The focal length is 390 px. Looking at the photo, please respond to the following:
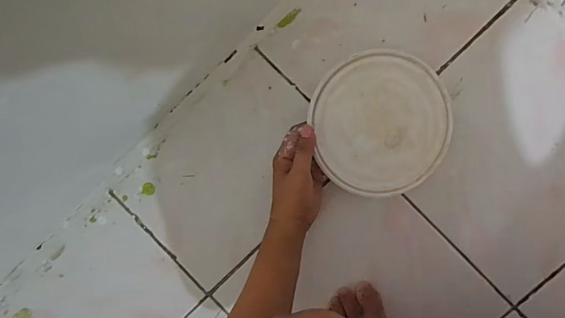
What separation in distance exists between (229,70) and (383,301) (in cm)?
38.0

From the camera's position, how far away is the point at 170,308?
61.3cm

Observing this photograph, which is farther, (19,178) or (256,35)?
(256,35)

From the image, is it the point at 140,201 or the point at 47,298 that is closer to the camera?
the point at 140,201

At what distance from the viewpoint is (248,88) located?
21.20 inches

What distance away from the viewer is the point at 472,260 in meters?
0.527

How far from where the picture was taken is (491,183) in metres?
0.517

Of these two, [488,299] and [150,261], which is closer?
[488,299]

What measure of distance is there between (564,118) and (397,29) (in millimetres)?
242

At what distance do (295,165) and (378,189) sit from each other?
0.116m

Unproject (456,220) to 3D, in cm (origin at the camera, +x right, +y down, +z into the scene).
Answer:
(23.4, 8.2, 52.6)

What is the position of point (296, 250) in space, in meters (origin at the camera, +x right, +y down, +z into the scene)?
(0.017, 0.112, 0.477)

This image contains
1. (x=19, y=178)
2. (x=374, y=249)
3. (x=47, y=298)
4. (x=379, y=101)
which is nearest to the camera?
(x=19, y=178)

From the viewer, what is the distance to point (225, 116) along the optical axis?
553 mm

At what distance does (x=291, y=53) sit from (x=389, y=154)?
18.8cm

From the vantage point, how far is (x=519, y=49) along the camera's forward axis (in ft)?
1.633

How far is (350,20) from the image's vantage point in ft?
1.714

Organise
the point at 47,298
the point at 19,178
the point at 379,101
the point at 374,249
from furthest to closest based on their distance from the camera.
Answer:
the point at 47,298 → the point at 374,249 → the point at 379,101 → the point at 19,178

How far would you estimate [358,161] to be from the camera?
49.0 centimetres

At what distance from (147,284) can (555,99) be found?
62.4cm

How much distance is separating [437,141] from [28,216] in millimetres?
532

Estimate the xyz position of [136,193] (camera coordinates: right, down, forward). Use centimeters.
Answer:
(-21.7, 5.1, 57.9)

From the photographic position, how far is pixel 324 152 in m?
0.482
